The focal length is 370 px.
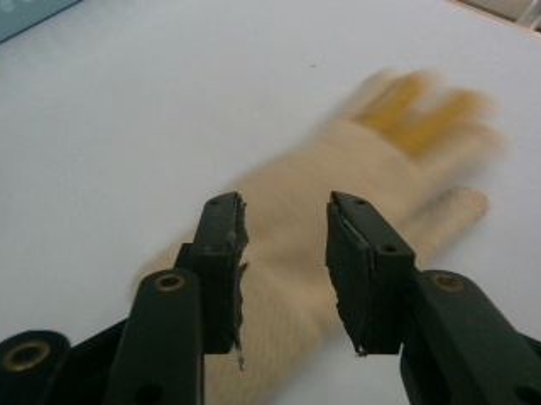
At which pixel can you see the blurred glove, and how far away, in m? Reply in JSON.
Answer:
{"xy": [386, 152], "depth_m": 0.203}

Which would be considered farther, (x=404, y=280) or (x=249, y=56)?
(x=249, y=56)

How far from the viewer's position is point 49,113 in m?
0.222

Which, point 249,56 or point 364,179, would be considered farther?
point 249,56

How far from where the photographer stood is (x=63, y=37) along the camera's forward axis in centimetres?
25.6

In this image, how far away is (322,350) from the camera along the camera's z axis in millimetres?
162

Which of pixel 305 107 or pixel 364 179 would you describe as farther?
pixel 305 107

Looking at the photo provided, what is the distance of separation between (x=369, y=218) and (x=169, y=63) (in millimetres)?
209

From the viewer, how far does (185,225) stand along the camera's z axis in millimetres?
189

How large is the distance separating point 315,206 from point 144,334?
0.466 feet

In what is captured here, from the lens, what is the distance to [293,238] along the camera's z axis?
0.183 metres

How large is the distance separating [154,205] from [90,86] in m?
0.104

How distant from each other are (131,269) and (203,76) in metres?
0.137

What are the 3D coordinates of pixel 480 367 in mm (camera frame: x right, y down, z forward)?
(29, 23, 53)

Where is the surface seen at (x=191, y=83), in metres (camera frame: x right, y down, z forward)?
(-0.052, -0.079, 0.240)

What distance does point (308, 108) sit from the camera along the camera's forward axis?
233mm

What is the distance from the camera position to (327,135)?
0.217 meters

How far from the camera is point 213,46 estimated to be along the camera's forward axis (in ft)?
0.850
